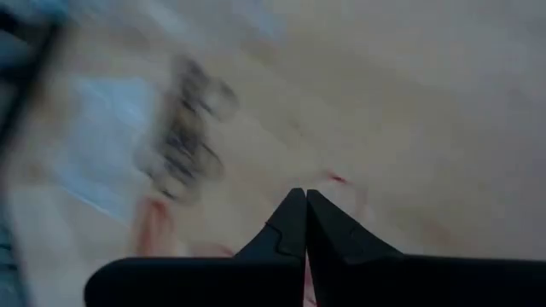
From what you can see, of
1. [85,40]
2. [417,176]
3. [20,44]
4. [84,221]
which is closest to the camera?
[417,176]

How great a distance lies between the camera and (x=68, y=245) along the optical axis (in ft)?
1.127

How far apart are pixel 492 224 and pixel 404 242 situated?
0.147 feet

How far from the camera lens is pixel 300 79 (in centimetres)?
21.8

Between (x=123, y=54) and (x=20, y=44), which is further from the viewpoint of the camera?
(x=20, y=44)

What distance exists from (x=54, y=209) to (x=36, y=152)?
5.09 inches

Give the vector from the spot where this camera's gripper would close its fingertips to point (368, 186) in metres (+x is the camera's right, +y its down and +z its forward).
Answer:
(0.049, 0.002, 0.069)

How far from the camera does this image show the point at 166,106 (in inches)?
11.59

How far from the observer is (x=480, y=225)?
0.479 ft

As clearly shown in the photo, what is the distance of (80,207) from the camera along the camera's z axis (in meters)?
0.344

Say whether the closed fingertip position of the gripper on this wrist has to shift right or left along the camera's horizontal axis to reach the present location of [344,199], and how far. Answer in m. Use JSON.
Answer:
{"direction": "right", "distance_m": 0.035}

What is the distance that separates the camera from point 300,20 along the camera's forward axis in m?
0.228

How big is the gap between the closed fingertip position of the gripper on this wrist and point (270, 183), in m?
0.107

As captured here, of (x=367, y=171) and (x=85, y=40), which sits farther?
(x=85, y=40)

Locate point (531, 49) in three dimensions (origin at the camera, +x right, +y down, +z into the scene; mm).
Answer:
(138, -57, 148)

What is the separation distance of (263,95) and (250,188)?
0.078 m

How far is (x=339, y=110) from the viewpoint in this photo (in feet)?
0.647

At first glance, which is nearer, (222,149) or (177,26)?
(222,149)

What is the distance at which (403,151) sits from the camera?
171 mm

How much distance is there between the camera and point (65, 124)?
0.405m

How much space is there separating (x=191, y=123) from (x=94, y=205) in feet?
0.573

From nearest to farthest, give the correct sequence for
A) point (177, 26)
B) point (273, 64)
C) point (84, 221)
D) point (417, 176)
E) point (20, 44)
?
point (417, 176)
point (273, 64)
point (177, 26)
point (84, 221)
point (20, 44)

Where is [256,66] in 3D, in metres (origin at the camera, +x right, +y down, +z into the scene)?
(-0.017, -0.077, 0.243)

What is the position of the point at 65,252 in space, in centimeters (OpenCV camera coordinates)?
(-26.5, 12.4, 34.4)

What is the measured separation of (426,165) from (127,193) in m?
0.290

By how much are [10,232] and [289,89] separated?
1.681 ft

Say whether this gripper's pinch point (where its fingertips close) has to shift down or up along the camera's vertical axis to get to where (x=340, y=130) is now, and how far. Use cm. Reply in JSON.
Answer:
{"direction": "up", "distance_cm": 3.5}
